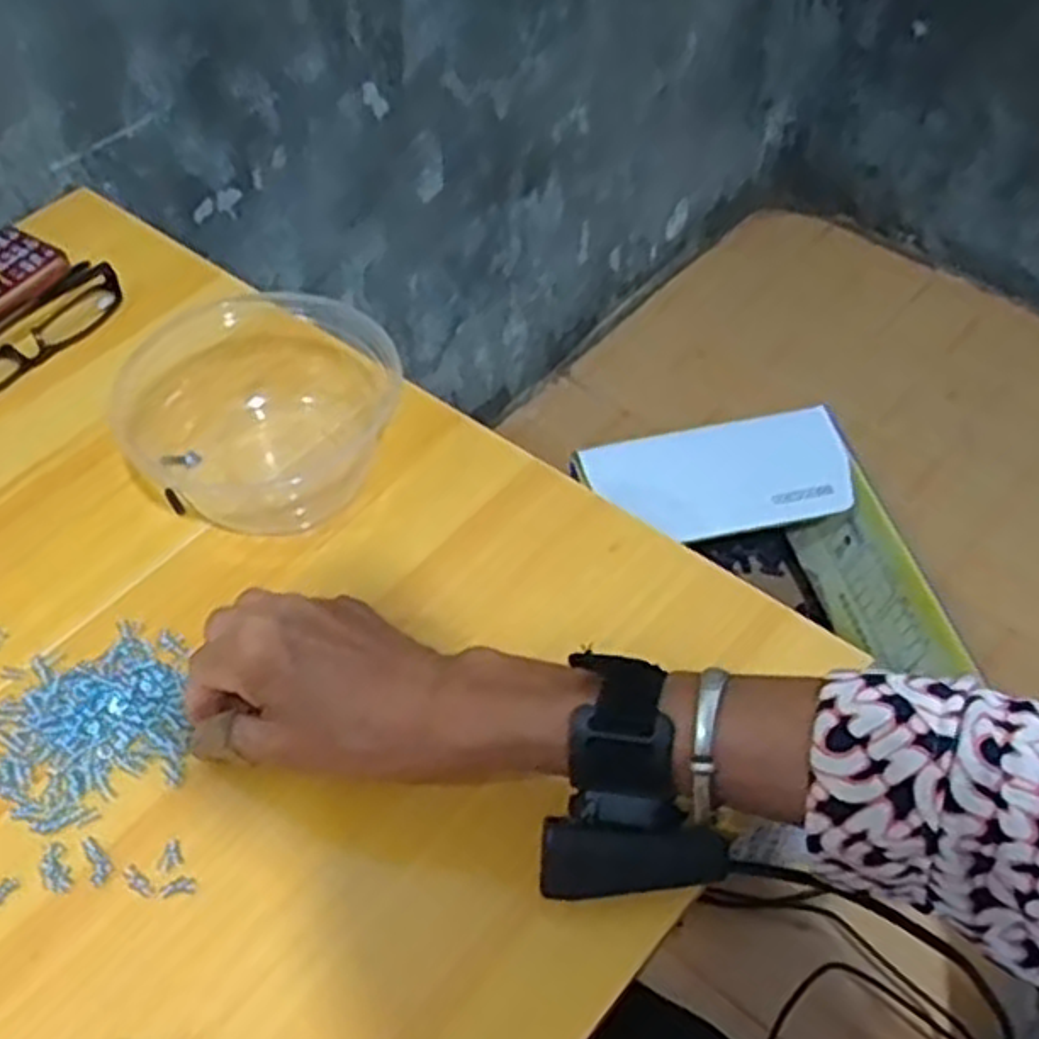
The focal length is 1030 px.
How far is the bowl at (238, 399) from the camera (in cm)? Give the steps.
Edge pixels: (110, 396), (401, 394)
Real size ≈ 15.3 cm
Size in the image = √((401 − 110)² + (396 − 394)²) = 291 px
Depth = focal length × real size / size in the image = 1030 × 15.3 / 291 = 54.2 cm
